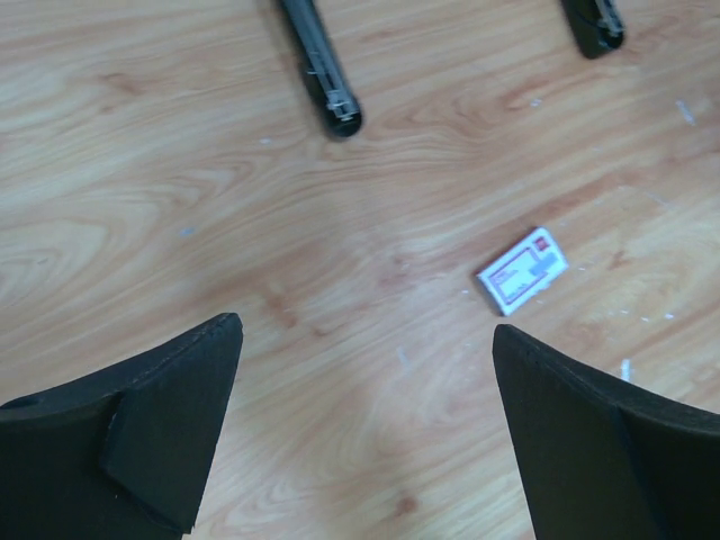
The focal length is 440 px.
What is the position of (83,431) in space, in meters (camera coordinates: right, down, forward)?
(-0.045, 0.025, 0.069)

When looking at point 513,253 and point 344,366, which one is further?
point 513,253

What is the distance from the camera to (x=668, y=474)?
62 millimetres

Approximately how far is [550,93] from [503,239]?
0.13 metres

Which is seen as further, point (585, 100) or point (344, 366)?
point (585, 100)

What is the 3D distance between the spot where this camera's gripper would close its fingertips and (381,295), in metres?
0.17

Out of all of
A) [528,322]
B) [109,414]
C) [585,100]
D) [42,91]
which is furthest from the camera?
[585,100]

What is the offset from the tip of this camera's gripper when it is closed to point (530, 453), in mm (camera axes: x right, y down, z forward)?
(44, 29, -35)

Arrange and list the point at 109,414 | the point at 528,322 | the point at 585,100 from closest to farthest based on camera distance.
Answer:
the point at 109,414 < the point at 528,322 < the point at 585,100

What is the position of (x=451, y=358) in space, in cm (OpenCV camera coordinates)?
(6.4, 6.4, 33.2)

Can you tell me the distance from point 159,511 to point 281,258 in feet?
0.73

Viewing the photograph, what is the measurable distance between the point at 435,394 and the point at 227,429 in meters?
0.15

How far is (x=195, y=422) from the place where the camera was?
11.3 cm

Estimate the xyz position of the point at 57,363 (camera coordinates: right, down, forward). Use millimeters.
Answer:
(-194, 56, 272)

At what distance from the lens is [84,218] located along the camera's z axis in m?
0.28

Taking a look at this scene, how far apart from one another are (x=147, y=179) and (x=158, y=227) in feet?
0.11

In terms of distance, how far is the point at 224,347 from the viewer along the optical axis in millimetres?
134

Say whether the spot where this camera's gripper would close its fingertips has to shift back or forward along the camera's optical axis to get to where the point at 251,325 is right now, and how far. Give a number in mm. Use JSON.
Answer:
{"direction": "forward", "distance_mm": 151}

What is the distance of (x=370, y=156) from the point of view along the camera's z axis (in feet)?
1.07

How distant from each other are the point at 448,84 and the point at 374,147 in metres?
0.08

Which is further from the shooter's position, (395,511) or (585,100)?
(585,100)

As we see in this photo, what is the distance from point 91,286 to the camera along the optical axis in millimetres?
279

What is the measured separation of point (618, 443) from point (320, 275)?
25.2cm

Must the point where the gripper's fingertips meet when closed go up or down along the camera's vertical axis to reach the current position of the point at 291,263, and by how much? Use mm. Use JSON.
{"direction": "up", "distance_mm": 26}

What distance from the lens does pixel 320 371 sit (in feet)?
1.01

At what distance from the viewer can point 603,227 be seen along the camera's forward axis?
370 millimetres

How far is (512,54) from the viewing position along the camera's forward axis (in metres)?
0.36
